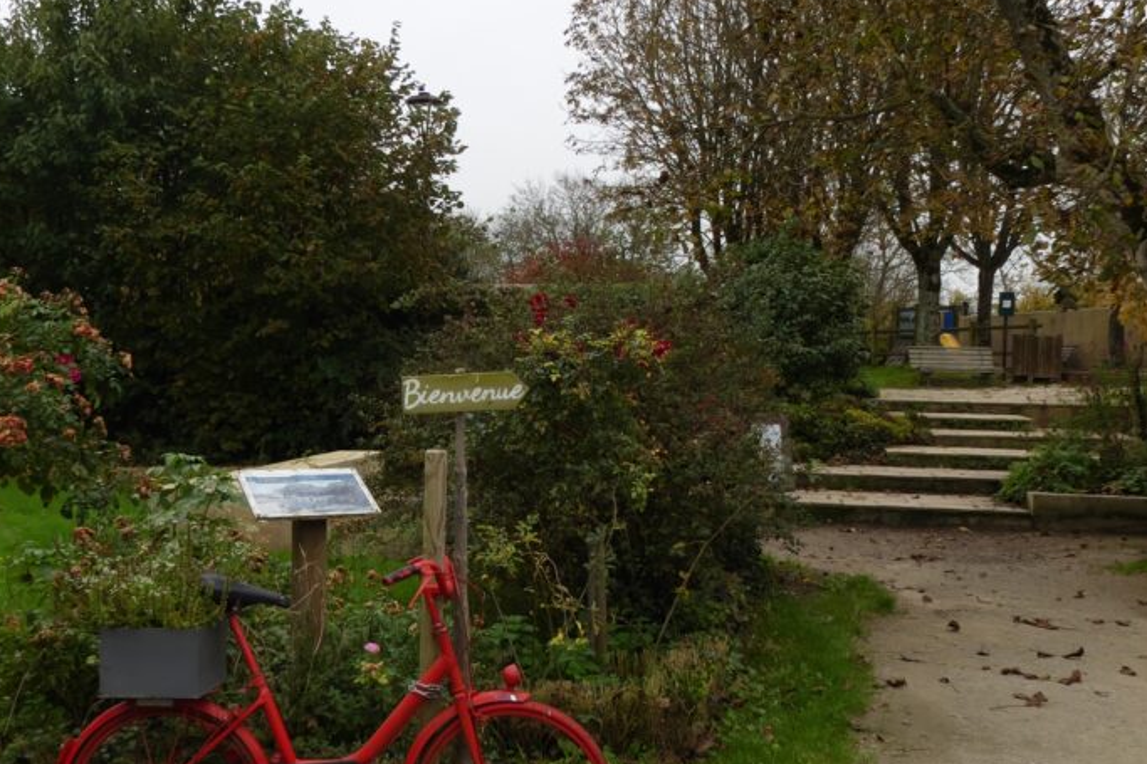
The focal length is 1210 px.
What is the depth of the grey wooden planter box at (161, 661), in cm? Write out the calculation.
Edges: (97, 665), (226, 658)
Real size ≈ 40.3 cm
Size in pixels = √((226 − 97)² + (665 − 658)²) = 129 px
Distance from the camera = focal length × real size ÷ size in pixels = 1210 × 40.3 ÷ 129 = 378.0 cm
